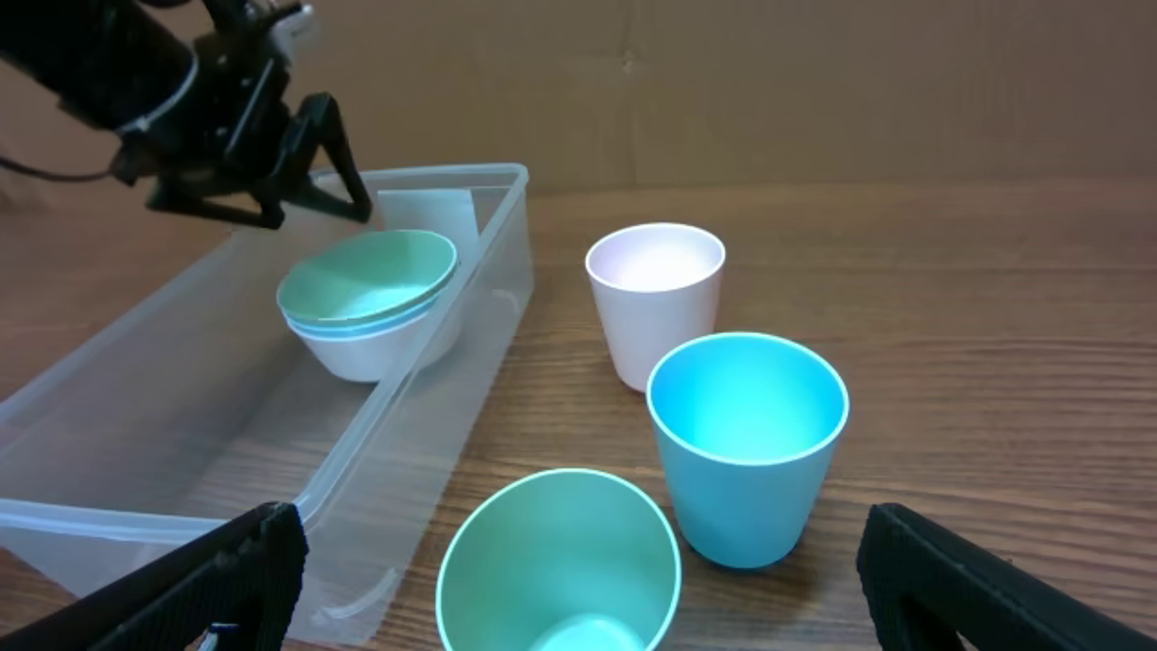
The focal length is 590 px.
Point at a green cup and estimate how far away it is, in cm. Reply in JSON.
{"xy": [557, 561], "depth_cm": 22.6}
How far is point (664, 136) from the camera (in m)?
0.58
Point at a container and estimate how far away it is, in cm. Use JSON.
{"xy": [425, 425], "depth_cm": 27.9}
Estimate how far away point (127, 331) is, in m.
0.31
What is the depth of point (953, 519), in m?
0.27
